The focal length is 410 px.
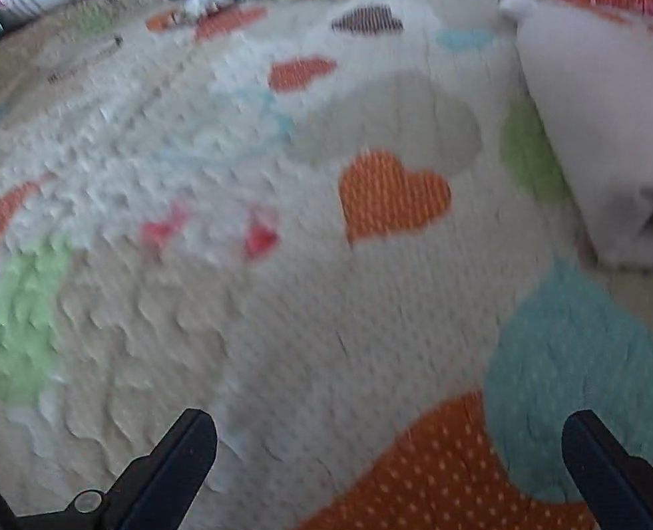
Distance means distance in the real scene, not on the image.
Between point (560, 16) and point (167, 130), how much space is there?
0.948 feet

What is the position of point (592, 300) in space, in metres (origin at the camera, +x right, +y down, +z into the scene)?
(0.102, 0.012, 0.134)

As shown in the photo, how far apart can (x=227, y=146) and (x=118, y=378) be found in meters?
0.15

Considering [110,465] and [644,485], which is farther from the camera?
[110,465]

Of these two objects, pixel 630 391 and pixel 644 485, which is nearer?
pixel 644 485

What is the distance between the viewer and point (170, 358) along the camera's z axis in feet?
0.48

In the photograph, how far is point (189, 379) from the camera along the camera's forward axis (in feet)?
0.46

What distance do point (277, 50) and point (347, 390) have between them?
31.3 centimetres

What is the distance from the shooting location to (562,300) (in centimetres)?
13.6

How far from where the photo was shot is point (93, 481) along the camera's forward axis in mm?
121

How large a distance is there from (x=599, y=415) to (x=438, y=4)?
0.42 m

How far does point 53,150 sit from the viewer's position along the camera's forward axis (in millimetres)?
275

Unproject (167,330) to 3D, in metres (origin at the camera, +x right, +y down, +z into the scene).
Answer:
(-0.064, 0.025, 0.153)

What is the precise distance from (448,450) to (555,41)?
23.3 centimetres

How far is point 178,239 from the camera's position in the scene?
186 millimetres

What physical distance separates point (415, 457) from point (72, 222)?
220 mm

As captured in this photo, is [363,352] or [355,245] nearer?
[363,352]

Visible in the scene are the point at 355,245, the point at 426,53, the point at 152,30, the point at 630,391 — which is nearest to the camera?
the point at 630,391

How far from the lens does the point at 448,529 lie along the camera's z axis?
0.10 m

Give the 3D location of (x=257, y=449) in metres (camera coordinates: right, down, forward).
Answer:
(-0.024, 0.059, 0.123)

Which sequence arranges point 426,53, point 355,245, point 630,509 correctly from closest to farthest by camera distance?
point 630,509, point 355,245, point 426,53

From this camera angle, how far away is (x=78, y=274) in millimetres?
178

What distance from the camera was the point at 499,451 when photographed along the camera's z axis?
0.11 meters
